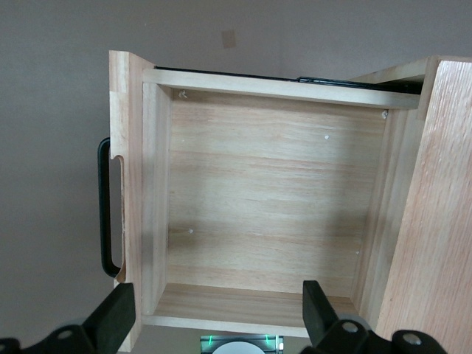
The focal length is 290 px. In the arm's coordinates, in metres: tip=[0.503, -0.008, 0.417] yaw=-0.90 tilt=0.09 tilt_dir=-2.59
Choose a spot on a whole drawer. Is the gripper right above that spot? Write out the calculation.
Whole drawer: at (273, 200)
Spot straight below the gripper: (229, 181)
Error right in the image: about 0.056 m
Error up in the image: about -0.027 m
Image right, in the arm's axes = (cos(yaw), sin(yaw)) = (cos(-0.90), sin(-0.90)) = (0.622, -0.783)
Image up, in the arm's axes = (-sin(yaw), cos(yaw)) = (0.783, 0.622)
Move = error right * image right + error up * image up = 0.056 * (0.622, -0.783) + (-0.027) * (0.783, 0.622) = (0.014, -0.061) m
Target = tip + move = (0.503, -0.008) + (0.014, -0.061) = (0.517, -0.069) m
Length of the move = sqrt(0.014^2 + (-0.061)^2) = 0.063 m
Lined up (within 0.02 m)? 0.063 >= 0.02, so no
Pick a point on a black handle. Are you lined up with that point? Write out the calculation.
Black handle: at (107, 210)
Spot straight below the gripper: (229, 181)
Error right in the image: about -0.138 m
Error up in the image: about -0.021 m
Image right, in the arm's axes = (cos(yaw), sin(yaw)) = (cos(-0.90), sin(-0.90)) = (0.622, -0.783)
Image up, in the arm's axes = (-sin(yaw), cos(yaw)) = (0.783, 0.622)
Move = error right * image right + error up * image up = -0.138 * (0.622, -0.783) + (-0.021) * (0.783, 0.622) = (-0.102, 0.095) m
Target = tip + move = (0.503, -0.008) + (-0.102, 0.095) = (0.401, 0.087) m
Length of the move = sqrt((-0.102)^2 + 0.095^2) = 0.139 m
Lined up (within 0.02 m)? 0.139 >= 0.02, so no
